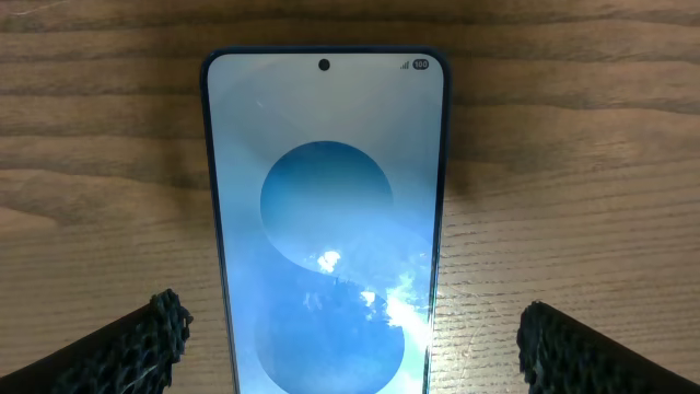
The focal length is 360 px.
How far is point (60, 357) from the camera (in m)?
0.06
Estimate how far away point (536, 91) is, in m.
0.12
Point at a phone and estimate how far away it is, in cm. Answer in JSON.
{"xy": [326, 115], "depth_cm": 10.8}
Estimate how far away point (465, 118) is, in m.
0.12
